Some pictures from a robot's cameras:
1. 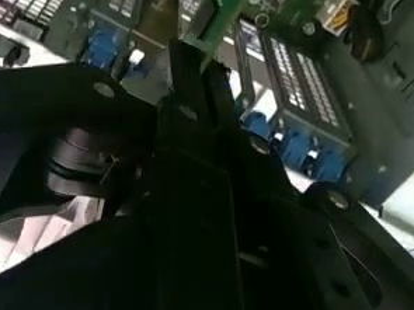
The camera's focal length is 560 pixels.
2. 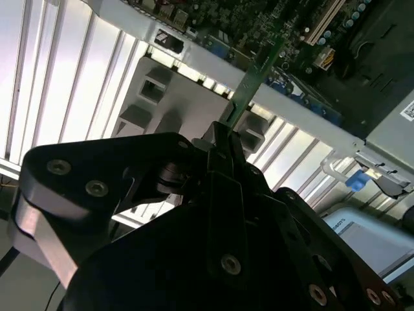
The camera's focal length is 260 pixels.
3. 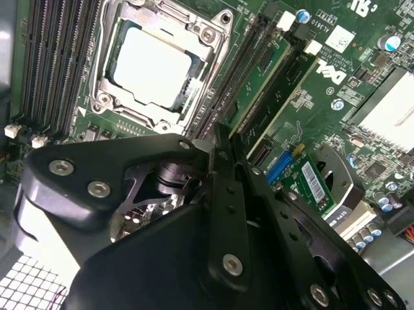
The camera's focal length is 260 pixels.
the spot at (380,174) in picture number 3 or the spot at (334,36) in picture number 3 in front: spot at (334,36) in picture number 3
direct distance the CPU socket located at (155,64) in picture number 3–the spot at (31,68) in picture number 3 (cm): 9.0
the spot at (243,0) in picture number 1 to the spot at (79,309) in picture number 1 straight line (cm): 11.0
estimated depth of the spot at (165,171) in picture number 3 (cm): 10.9
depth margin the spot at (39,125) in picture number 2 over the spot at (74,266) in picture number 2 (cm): 34.6
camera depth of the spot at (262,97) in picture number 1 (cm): 27.5
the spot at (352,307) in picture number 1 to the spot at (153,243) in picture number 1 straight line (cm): 3.1
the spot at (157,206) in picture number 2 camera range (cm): 48.2
